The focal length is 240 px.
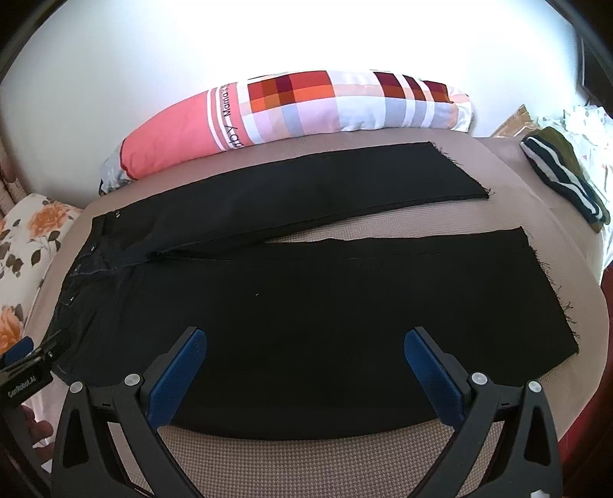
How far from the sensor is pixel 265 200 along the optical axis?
0.324 metres

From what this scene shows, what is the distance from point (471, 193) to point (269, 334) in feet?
1.128

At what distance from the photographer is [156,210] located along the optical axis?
14.26 inches

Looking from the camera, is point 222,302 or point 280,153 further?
point 280,153

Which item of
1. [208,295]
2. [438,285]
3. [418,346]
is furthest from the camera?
[208,295]

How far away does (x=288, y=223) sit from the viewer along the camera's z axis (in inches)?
11.21

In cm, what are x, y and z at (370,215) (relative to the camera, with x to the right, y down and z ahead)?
(8.3, -5.7, 28.8)

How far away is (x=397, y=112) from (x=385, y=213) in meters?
0.311

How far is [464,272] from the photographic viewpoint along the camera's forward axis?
0.210 m

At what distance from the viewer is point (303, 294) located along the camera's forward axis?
224 millimetres

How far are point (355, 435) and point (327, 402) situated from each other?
0.035 meters

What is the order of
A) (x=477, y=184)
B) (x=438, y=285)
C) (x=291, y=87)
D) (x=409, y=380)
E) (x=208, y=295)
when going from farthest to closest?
(x=291, y=87), (x=477, y=184), (x=208, y=295), (x=438, y=285), (x=409, y=380)

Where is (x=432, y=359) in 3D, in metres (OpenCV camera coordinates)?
(0.051, 0.040, 0.079)

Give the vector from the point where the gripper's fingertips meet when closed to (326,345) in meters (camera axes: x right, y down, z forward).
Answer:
(0.017, 0.035, 0.059)

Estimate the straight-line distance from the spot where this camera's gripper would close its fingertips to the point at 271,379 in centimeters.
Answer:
8.1

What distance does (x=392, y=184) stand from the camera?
0.317m

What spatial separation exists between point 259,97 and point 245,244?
33.3cm

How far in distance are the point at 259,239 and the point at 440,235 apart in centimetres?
21.7

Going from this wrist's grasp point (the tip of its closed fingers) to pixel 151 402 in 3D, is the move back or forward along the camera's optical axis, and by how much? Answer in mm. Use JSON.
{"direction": "back", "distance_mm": 73}

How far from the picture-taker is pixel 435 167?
1.112 ft

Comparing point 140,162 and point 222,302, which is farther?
point 140,162

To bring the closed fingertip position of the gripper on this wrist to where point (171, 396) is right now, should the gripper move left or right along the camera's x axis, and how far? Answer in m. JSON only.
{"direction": "left", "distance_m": 0.053}

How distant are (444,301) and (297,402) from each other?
0.525 feet

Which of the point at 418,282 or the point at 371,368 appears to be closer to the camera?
the point at 371,368

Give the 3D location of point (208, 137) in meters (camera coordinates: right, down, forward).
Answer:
(-0.211, -0.270, 0.437)

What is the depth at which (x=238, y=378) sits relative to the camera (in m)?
0.177

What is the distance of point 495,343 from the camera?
6.15 inches
